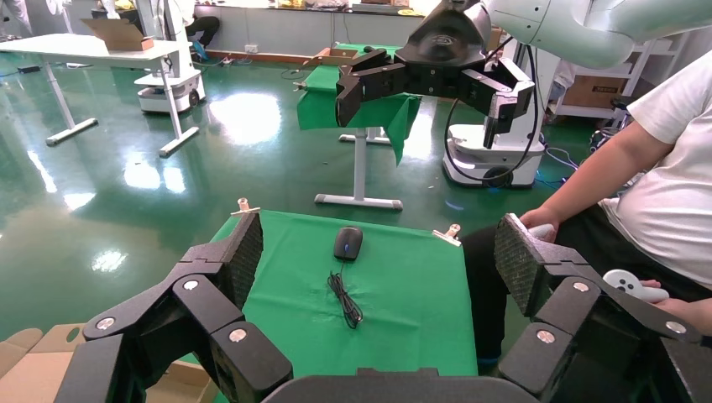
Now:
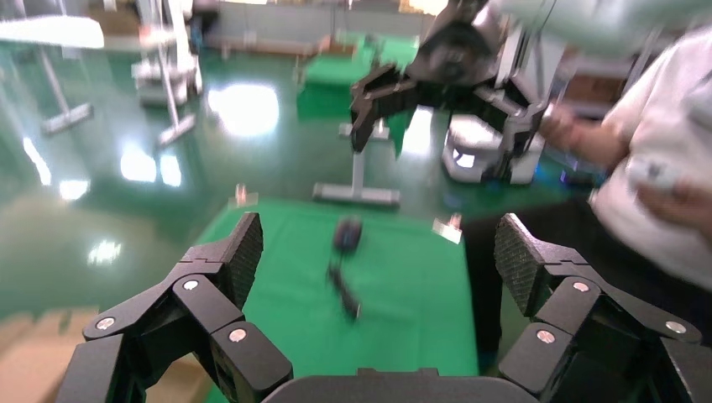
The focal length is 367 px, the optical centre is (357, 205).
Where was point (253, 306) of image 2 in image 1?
[256, 314]
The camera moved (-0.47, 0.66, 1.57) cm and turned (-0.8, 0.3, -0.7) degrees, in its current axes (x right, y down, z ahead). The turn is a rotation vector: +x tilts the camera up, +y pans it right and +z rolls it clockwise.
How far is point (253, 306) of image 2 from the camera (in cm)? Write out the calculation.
Match in image 1: (256, 314)
Lens distortion: small
Corrected for the turn = (256, 314) rotated by (0.8, -0.3, 0.7) degrees = (253, 307)
Shift in y = 307 - 306 = 1 px, too small to triangulate
Estimated depth ≈ 65.7 cm
